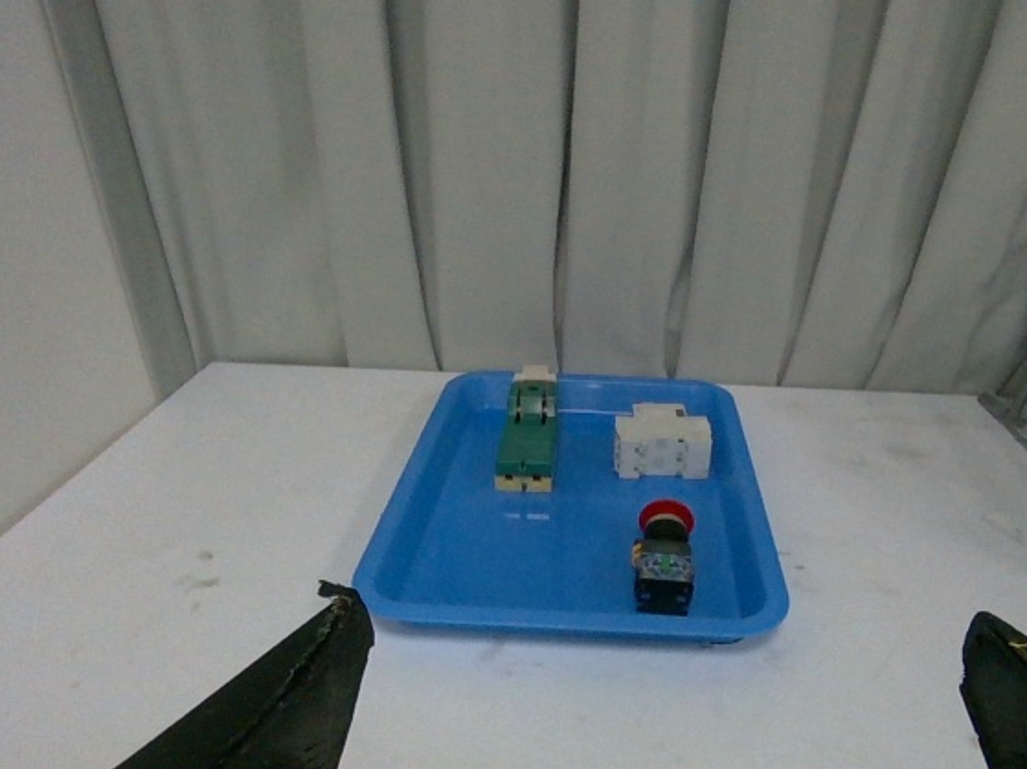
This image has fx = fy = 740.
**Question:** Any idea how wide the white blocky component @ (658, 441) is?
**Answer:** approximately 3.1 inches

